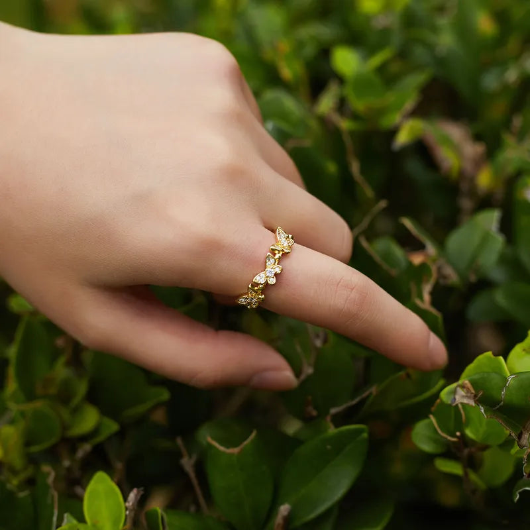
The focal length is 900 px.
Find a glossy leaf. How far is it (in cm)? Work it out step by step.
Position in the image: (32, 356)
Edges: (30, 399), (34, 317)
Apparent span = √((34 - 30)² + (399 - 317)²) = 82 px
Actual span ≈ 2.4 cm
Distance from the camera = focal length × actual span / apparent span = 900 × 2.4 / 82 = 26.3 cm
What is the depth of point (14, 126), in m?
0.250
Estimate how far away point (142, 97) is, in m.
0.257
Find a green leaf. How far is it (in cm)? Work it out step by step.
Position in the image: (322, 472)
Edges: (289, 519), (363, 425)
Apparent span = √((363 - 289)² + (519 - 425)²) = 120 px
Actual span ≈ 3.1 cm
Distance from the camera = focal length × actual span / apparent span = 900 × 3.1 / 120 = 23.2 cm
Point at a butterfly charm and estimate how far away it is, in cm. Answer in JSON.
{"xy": [268, 271], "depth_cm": 23.7}
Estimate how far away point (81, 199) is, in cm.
24.1
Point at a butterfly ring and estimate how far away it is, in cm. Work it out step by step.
Position in the image: (269, 271)
Edges: (247, 307), (288, 234)
Apparent span = √((288 - 247)² + (307 - 234)²) = 84 px
Actual span ≈ 2.2 cm
Distance from the camera = focal length × actual span / apparent span = 900 × 2.2 / 84 = 23.6 cm
